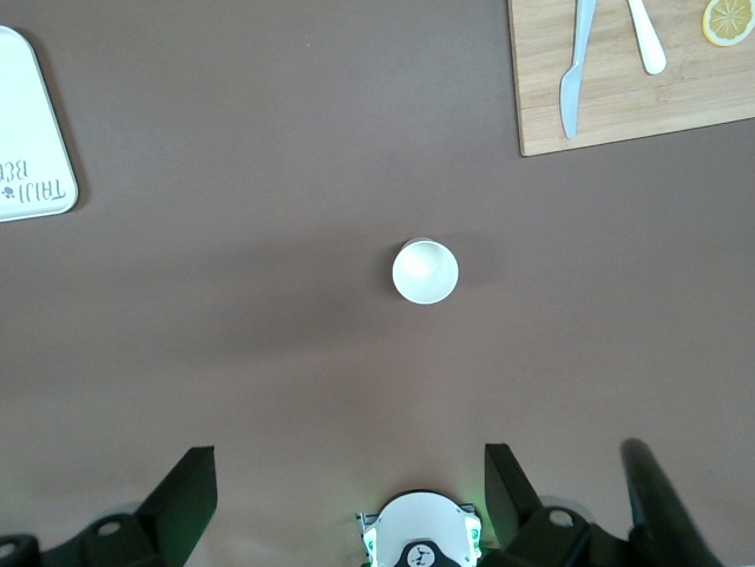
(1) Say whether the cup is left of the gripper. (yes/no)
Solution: No
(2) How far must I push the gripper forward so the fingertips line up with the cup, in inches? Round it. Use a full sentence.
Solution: Along the gripper's pointing direction, the cup lies ahead of the fingertips by 16 inches.
